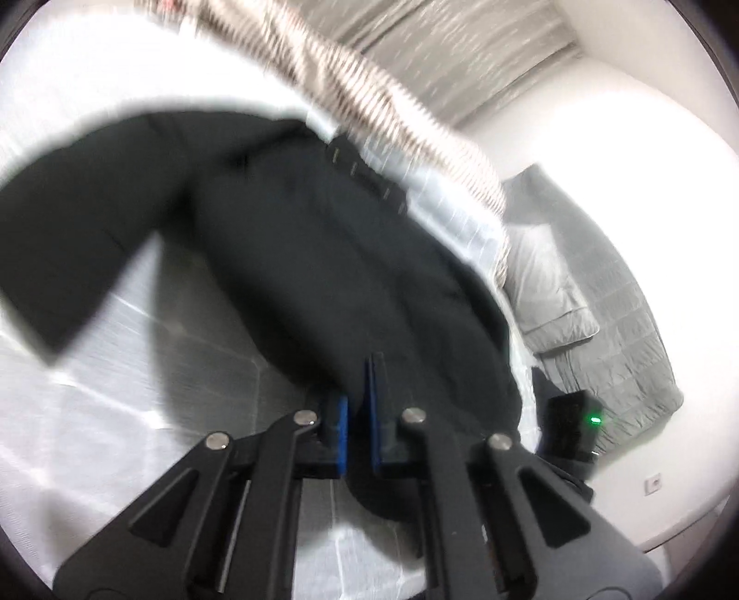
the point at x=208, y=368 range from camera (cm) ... 17
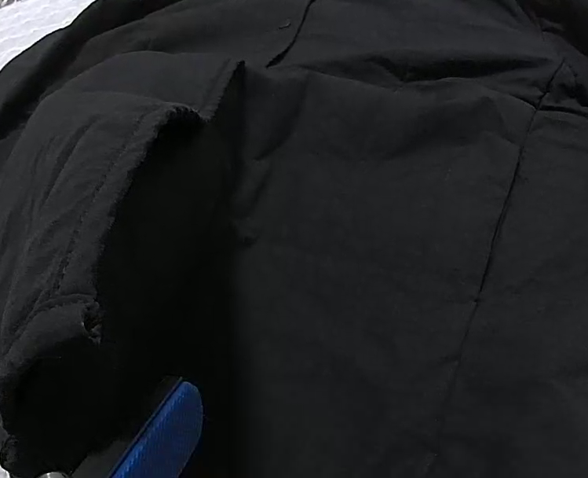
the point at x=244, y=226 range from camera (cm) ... 24
